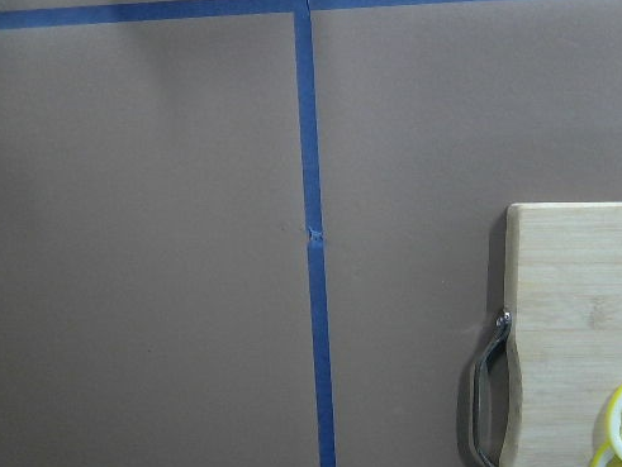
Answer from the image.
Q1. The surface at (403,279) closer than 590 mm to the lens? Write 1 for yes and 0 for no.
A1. 1

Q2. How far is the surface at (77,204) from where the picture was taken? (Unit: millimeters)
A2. about 346 mm

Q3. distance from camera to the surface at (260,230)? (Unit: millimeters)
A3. about 352 mm

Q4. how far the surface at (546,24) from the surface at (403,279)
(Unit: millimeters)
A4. about 170 mm

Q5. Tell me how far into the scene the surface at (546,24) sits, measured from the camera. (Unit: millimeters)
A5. about 351 mm

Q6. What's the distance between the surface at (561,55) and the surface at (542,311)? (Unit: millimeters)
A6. about 151 mm

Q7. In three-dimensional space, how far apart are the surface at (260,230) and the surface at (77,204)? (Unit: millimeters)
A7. about 109 mm

